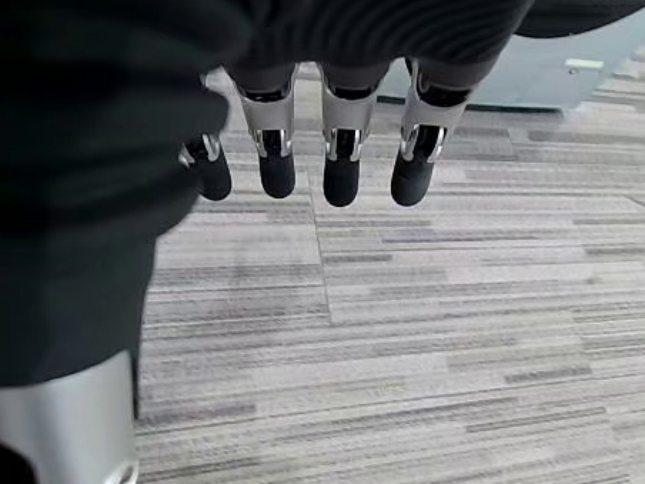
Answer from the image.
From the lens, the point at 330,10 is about thirteen centimetres away.
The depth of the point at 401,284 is seventy-six centimetres.
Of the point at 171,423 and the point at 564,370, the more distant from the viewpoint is the point at 564,370.
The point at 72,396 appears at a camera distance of ten centimetres.
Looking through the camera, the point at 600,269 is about ninety centimetres away.
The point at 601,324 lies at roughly eighty-three centimetres from the camera.
